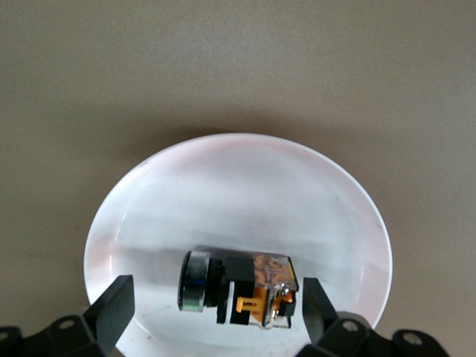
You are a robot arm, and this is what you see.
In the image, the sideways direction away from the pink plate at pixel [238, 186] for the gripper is left.
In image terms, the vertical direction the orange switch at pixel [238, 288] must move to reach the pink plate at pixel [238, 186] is up.
